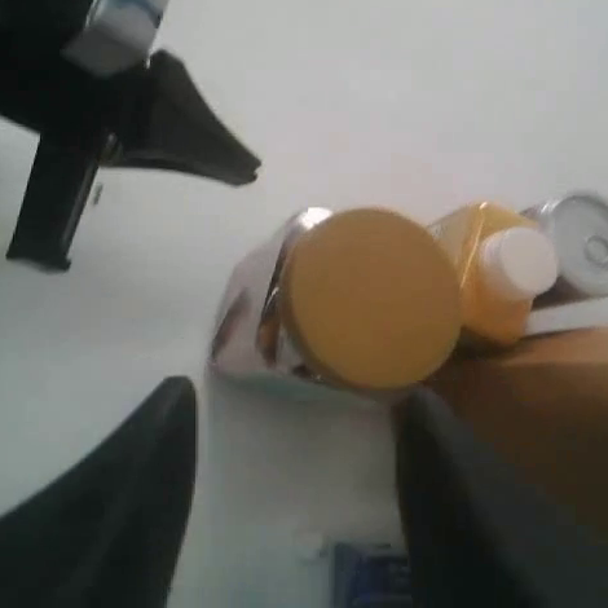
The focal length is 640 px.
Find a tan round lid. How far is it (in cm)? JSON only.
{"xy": [369, 281], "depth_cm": 30.1}
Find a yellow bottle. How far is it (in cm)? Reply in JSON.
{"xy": [505, 259], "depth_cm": 34.3}
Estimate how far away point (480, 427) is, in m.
0.363
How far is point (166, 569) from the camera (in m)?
0.098
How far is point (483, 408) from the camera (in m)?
0.359
